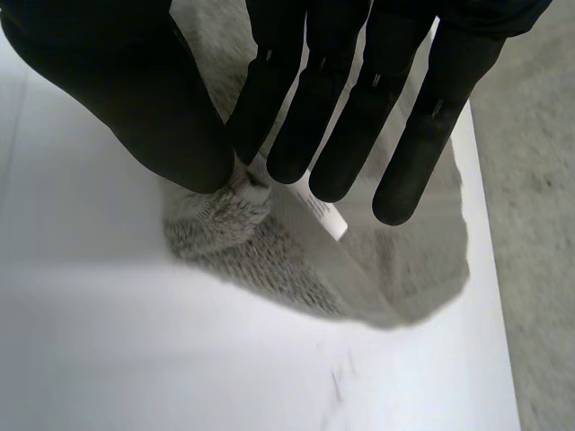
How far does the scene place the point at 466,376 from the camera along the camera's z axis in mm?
328

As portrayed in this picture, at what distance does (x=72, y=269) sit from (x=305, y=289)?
108 millimetres

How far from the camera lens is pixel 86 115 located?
12.1 cm

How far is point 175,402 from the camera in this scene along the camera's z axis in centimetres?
12.4

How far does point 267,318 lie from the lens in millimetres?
161

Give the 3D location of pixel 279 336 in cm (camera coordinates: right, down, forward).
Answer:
(-0.2, 5.8, 16.5)

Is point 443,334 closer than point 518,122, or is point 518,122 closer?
point 443,334

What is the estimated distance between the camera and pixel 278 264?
0.559ft

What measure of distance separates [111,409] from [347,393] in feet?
0.420

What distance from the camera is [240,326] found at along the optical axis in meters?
0.150

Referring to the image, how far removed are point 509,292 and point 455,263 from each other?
18.0 cm

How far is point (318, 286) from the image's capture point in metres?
0.189

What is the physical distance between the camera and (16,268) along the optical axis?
9.9 cm

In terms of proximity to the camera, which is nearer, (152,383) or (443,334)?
(152,383)

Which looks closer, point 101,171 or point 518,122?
point 101,171

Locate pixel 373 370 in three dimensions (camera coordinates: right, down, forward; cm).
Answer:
(5.4, 9.7, 21.5)

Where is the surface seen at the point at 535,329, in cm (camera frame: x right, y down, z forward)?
(32.0, 15.0, 44.6)

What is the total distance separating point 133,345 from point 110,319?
1.2 centimetres

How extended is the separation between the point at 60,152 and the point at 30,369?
65 millimetres

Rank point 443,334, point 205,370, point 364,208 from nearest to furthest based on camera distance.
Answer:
point 205,370 < point 364,208 < point 443,334

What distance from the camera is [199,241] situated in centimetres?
14.1

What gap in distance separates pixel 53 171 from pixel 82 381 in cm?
6.5

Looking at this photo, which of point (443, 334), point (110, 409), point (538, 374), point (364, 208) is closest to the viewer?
point (110, 409)
